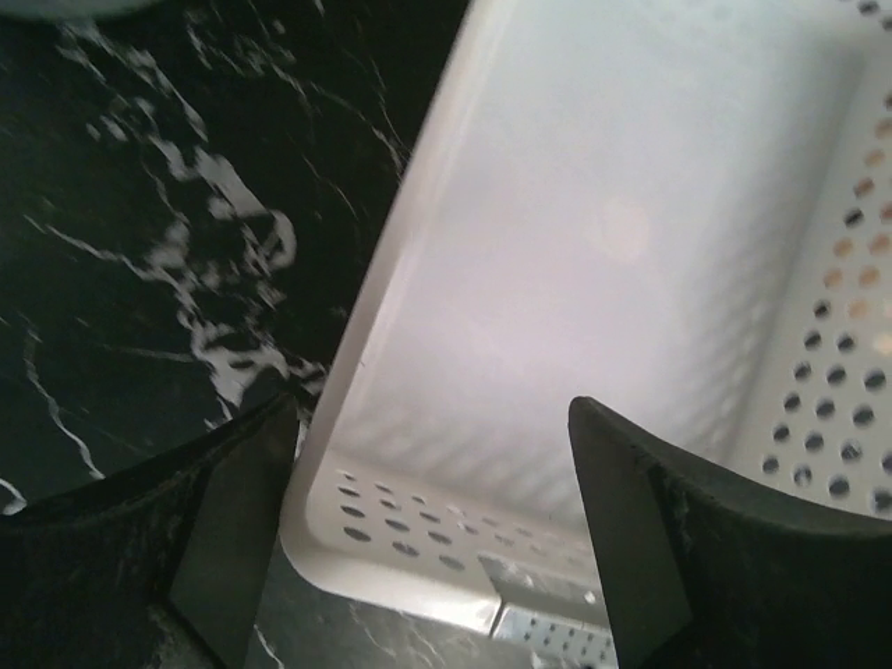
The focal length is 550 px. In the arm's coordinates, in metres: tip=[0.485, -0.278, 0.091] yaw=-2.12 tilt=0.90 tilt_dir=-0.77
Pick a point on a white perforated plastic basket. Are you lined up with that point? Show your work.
White perforated plastic basket: at (639, 222)
Where the gripper would land, going straight down: (386, 386)
Gap right in the picture ≈ 0.112 m
Gap up in the picture ≈ 0.071 m
Picture right, in the arm's axes = (cos(yaw), sin(yaw)) = (cos(-2.12), sin(-2.12)) = (-0.522, -0.853)
Picture up, in the arm's axes = (-sin(yaw), cos(yaw)) = (0.853, -0.522)
Move = gap right · picture right + gap up · picture up = 0.112 · (-0.522, -0.853) + 0.071 · (0.853, -0.522) = (0.002, -0.133) m
Goal = tip + move = (0.485, -0.278) + (0.002, -0.133) = (0.487, -0.411) m
Distance to move = √(0.002² + (-0.133)²) = 0.133 m
Lined up (within 0.02 m)? 0.133 ≥ 0.02, so no
